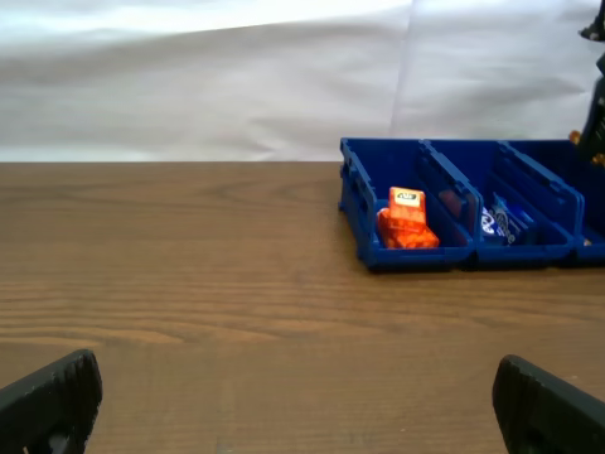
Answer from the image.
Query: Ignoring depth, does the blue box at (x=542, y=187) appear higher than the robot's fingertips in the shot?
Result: Yes.
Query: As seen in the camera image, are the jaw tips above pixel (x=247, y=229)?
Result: No.
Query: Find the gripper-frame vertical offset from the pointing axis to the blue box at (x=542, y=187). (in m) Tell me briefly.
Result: It's 0.073m down.
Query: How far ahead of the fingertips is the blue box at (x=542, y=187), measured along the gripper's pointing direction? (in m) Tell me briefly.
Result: 0.332m from the fingertips.
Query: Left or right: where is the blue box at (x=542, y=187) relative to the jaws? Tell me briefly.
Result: Right!
